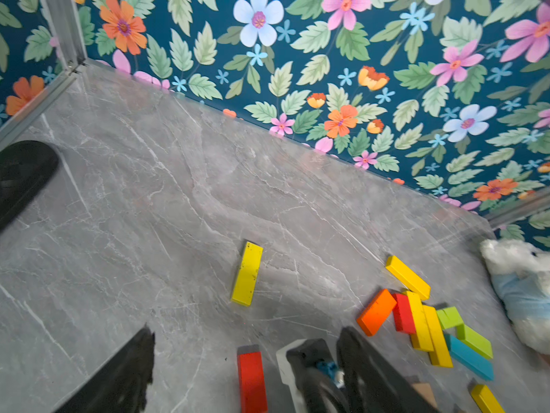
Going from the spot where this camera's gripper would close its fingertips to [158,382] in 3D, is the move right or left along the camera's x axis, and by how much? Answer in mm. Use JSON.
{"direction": "left", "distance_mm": 125}

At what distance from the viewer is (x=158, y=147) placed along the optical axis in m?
0.41

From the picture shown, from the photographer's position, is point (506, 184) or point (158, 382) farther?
point (506, 184)

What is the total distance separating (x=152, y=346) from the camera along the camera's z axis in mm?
86

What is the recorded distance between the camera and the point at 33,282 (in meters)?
0.24

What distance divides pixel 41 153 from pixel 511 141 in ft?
2.92

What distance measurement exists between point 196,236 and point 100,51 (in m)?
0.44

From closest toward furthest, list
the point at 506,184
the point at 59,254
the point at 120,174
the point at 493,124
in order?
the point at 59,254 → the point at 120,174 → the point at 493,124 → the point at 506,184

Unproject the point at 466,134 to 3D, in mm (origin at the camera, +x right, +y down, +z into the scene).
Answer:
(419, -149, 558)

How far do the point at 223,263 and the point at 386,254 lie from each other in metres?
0.35

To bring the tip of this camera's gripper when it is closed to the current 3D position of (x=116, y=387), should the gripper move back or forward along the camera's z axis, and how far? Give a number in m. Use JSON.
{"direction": "back", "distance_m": 0.034}

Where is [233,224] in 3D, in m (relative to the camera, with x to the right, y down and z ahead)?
(-0.074, 0.030, 0.396)

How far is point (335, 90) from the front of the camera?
19.61 inches

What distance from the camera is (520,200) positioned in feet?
2.29

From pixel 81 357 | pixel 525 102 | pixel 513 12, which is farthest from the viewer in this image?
pixel 525 102

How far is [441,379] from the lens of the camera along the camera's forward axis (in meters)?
0.42

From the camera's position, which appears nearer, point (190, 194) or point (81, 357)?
point (81, 357)

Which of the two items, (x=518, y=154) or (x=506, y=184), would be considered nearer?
(x=518, y=154)

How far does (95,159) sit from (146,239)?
159 mm

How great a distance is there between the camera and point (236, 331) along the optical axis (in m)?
0.31

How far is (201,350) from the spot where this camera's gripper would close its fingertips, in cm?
24.3

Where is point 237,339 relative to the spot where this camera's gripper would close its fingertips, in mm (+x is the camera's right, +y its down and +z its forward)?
(-43, 119, 215)

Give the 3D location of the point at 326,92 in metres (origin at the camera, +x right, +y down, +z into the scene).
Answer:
(0.105, -0.226, 0.502)

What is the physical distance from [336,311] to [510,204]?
2.147ft

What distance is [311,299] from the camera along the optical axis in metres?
0.39

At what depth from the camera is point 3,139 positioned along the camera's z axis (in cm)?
33.6

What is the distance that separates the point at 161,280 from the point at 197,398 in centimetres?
13.9
